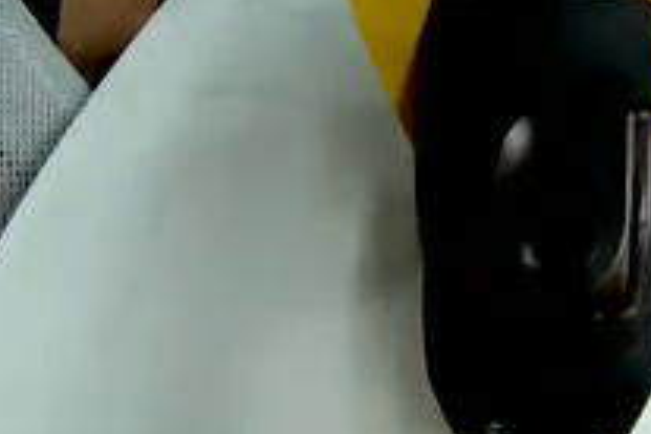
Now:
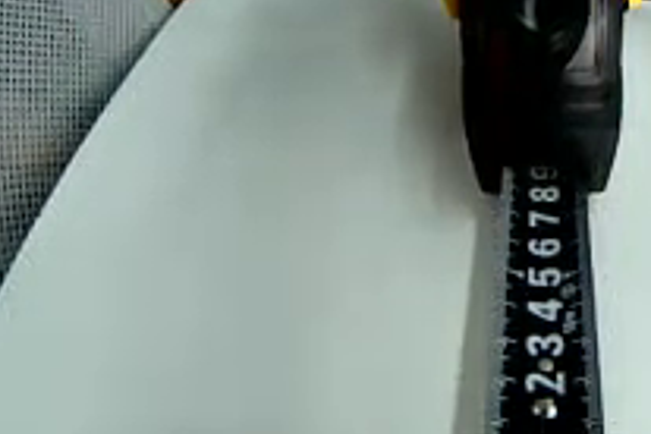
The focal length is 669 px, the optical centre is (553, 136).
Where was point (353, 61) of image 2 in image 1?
[288, 141]
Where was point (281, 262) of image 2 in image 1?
out of view
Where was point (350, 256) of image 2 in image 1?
out of view
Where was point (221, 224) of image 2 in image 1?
[114, 378]
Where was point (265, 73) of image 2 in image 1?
[180, 157]
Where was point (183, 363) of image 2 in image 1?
out of view
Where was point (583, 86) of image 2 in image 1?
moved
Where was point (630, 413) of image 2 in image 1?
out of view
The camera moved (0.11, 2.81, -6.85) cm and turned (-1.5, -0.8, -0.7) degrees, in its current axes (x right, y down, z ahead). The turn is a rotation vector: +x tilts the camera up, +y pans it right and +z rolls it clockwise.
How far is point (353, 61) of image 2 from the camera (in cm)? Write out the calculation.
Same point in image 1: (288, 141)
Lens distortion: too large to triangulate
Estimated depth ≈ 28.4 cm
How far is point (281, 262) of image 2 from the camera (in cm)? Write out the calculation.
Same point in image 1: out of view, so can't triangulate
Estimated depth ≈ 20.3 cm
